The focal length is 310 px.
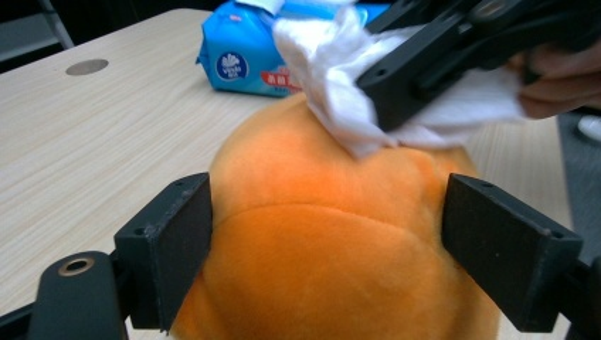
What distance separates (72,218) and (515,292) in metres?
0.25

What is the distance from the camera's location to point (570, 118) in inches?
55.49

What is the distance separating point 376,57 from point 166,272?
8.1cm

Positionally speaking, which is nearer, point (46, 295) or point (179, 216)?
point (46, 295)

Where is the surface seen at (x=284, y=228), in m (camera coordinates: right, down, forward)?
(-0.005, 0.018, 0.093)

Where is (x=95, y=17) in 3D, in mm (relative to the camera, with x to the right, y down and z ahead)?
(-1092, -815, 1627)

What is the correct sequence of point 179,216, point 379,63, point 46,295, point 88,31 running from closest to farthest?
point 46,295, point 179,216, point 379,63, point 88,31

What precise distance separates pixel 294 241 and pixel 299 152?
31mm

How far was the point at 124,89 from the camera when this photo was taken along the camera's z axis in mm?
343

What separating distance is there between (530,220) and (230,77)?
0.29 metres

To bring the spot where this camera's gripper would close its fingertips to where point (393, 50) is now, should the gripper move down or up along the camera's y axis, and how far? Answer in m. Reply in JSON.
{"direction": "up", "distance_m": 0.044}

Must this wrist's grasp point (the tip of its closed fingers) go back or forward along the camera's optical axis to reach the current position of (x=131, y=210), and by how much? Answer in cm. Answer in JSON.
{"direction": "forward", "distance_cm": 9.9}

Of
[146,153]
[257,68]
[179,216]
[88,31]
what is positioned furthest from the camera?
[88,31]

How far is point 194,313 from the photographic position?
0.293ft

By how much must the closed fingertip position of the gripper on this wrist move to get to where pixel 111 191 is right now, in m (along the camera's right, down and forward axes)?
(-0.149, 0.009, 0.113)

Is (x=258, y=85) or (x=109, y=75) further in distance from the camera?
(x=109, y=75)

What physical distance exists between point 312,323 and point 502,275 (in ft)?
0.16

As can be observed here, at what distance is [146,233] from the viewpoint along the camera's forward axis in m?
0.06

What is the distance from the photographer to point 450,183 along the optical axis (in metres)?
0.09

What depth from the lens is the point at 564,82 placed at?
0.14 meters

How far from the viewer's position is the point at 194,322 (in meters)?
0.09

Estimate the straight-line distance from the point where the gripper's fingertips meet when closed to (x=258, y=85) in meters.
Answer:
0.22

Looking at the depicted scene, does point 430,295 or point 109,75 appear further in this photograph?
point 109,75

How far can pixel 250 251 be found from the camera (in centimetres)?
8.4

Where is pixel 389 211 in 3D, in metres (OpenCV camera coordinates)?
(0.028, 0.013, 0.097)

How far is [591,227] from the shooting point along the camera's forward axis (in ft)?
3.21

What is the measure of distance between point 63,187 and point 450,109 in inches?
10.44
